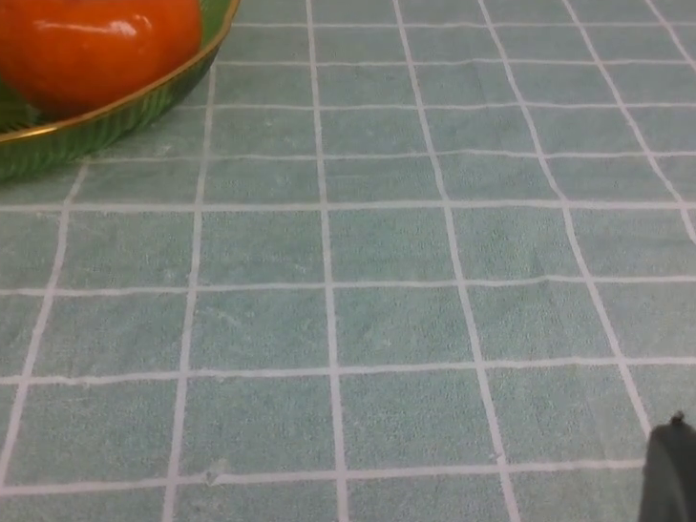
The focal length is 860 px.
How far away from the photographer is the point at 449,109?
39.1 centimetres

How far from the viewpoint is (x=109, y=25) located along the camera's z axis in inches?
13.25

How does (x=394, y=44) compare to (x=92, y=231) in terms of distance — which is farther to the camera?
(x=394, y=44)

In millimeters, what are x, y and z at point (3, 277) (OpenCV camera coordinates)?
(-117, 6, 299)

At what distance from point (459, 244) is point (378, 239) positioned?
0.098 ft

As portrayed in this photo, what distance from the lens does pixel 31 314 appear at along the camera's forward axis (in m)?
0.29

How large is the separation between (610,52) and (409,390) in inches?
9.92

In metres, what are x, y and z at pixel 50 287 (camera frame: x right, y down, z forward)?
(-0.100, 0.009, 0.296)

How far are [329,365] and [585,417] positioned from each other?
8.0cm

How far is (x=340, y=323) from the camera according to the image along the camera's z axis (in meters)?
0.29

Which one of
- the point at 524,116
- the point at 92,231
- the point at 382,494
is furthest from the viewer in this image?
the point at 524,116

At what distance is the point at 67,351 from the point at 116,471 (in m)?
0.05

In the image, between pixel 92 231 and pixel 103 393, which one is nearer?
pixel 103 393

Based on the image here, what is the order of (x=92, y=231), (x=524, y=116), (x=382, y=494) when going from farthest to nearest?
1. (x=524, y=116)
2. (x=92, y=231)
3. (x=382, y=494)

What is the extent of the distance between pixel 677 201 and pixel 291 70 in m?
0.19

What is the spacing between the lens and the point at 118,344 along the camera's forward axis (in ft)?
0.91

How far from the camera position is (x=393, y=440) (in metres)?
0.25

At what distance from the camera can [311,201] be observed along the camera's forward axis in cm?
33.6

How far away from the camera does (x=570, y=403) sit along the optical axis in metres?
0.26

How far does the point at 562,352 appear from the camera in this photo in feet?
0.91

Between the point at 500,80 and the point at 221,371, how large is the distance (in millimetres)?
218

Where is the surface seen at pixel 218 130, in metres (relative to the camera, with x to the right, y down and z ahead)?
(-0.055, -0.056, 0.372)

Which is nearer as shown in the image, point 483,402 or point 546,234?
point 483,402
